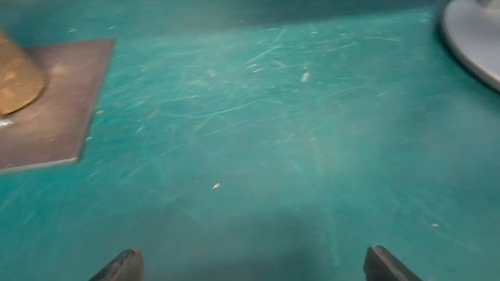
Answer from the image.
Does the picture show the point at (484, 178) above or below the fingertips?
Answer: above
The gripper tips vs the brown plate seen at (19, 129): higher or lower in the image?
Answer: lower
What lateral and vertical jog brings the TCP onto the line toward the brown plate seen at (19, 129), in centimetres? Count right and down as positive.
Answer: [-19, +0]
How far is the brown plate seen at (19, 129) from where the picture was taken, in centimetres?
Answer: 18
